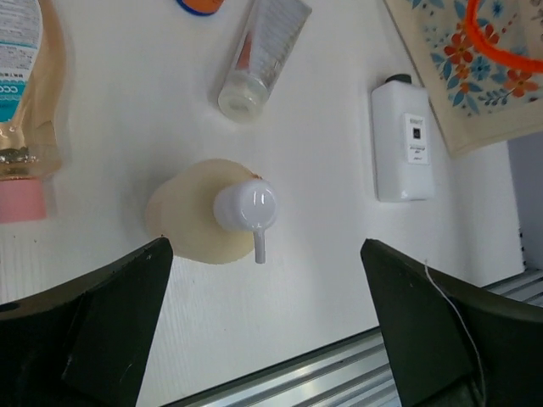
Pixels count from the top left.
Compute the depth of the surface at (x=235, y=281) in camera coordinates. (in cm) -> Depth: 35.4 cm.
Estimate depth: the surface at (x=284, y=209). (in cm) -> It's 39.1 cm away.
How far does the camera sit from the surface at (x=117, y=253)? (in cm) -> About 30.1 cm from the camera.
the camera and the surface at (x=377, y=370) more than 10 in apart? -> Yes
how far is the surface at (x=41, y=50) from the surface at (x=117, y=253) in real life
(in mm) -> Approximately 171 mm.
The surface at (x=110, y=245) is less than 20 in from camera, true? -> Yes
